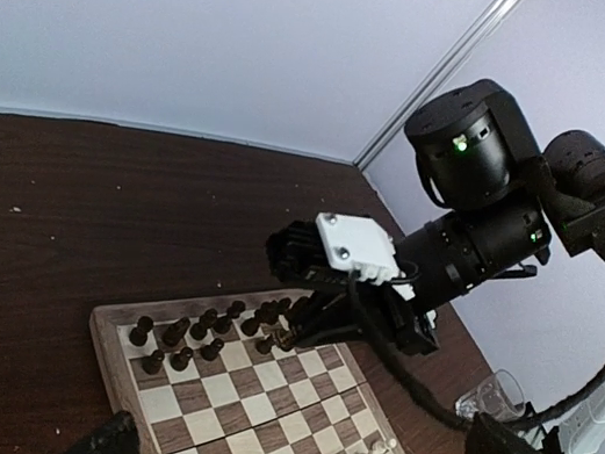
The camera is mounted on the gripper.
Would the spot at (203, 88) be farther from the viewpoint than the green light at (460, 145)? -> Yes
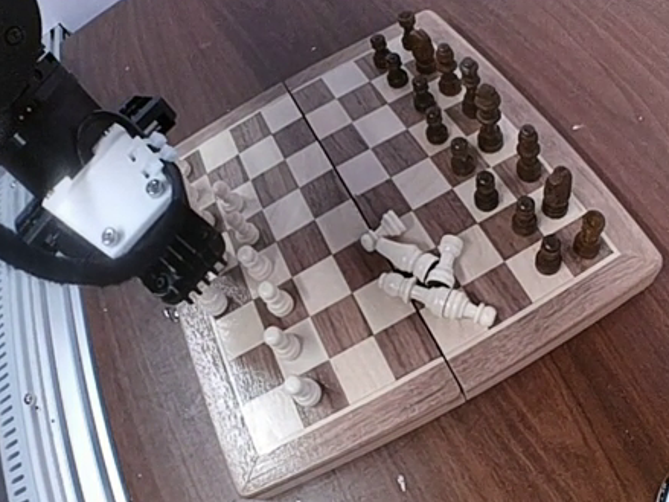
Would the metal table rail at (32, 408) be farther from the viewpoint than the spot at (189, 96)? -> No
